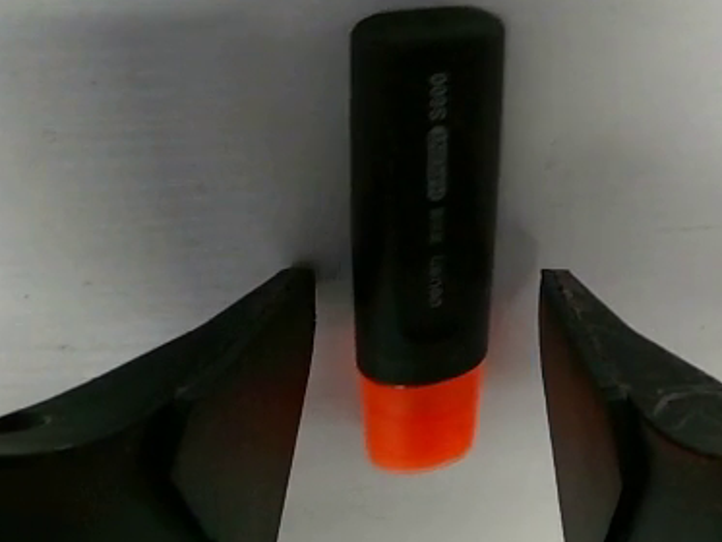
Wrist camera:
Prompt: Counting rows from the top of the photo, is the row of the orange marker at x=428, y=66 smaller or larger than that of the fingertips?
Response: Smaller.

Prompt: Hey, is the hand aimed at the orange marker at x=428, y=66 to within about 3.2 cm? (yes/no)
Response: No.

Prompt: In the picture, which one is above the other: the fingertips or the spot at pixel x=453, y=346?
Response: The fingertips.

